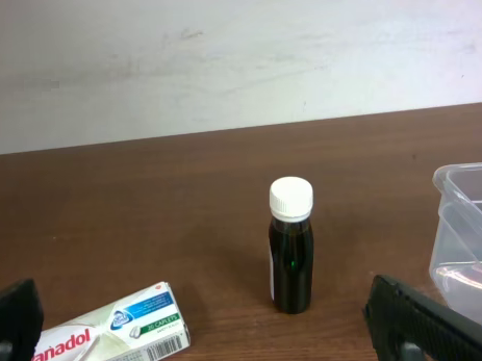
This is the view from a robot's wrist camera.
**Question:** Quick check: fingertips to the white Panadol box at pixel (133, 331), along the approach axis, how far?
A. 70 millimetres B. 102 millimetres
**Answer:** B. 102 millimetres

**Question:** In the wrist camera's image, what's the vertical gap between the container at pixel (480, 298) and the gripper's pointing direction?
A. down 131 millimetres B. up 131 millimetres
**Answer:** A. down 131 millimetres

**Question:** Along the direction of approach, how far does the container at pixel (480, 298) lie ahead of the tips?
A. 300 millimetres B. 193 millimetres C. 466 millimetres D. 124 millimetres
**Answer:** D. 124 millimetres

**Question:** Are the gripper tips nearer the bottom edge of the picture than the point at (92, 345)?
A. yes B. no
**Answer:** B. no

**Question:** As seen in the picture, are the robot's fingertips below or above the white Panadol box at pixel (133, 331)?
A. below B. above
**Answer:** B. above

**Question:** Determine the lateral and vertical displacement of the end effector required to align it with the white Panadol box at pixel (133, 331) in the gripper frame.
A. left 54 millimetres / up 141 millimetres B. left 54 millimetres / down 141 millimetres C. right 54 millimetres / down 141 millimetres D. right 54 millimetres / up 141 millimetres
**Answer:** B. left 54 millimetres / down 141 millimetres

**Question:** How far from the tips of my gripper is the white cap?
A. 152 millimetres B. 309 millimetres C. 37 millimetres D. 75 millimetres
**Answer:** A. 152 millimetres

